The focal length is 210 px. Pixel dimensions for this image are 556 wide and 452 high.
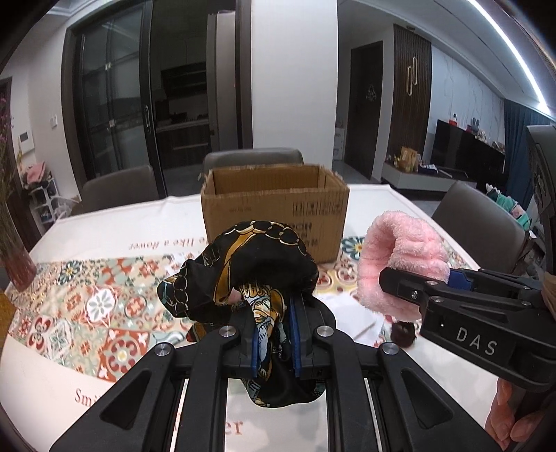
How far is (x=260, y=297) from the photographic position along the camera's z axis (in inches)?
3.75

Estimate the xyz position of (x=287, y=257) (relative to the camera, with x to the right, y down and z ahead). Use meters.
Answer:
(0.006, 0.010, 0.098)

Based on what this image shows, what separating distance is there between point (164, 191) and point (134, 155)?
1.329 feet

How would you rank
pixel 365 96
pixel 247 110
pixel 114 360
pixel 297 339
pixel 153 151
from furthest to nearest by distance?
pixel 365 96 > pixel 153 151 > pixel 247 110 > pixel 114 360 > pixel 297 339

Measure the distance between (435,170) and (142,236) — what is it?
307.1cm

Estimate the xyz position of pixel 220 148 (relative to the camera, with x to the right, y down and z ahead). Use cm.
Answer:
(-43.1, -69.4, 154.5)

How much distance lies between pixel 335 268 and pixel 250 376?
0.351 meters

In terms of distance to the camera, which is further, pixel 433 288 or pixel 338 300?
pixel 338 300

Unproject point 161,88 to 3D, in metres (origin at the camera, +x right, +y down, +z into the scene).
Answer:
(-1.857, -2.405, 2.471)

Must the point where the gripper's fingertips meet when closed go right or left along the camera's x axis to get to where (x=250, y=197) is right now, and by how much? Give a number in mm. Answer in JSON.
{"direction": "left", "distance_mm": 35}

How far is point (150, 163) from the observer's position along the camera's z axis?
1373mm

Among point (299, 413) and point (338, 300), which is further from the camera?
point (338, 300)

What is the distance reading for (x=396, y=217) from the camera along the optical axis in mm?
136

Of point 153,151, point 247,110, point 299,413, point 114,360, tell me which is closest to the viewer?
point 299,413

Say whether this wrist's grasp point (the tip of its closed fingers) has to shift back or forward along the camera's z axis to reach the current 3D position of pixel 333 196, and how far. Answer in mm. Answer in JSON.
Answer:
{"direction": "forward", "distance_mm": 184}

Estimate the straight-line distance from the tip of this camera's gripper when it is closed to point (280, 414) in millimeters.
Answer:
185

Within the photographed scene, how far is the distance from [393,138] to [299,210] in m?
2.630

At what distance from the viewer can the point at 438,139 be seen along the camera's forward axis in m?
2.080

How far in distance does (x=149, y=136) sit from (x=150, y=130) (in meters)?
0.048

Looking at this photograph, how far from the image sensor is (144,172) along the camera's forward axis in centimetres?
64.5

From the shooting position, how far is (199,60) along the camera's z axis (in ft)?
7.591

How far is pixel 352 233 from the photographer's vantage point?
48.6cm

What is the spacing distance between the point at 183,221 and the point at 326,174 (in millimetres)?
381

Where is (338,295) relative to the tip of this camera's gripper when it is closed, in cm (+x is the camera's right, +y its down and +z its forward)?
(10.5, 6.3, 20.6)

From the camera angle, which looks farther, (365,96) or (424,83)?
(365,96)

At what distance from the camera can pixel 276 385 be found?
8.1 centimetres

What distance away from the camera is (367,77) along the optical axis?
227.9 centimetres
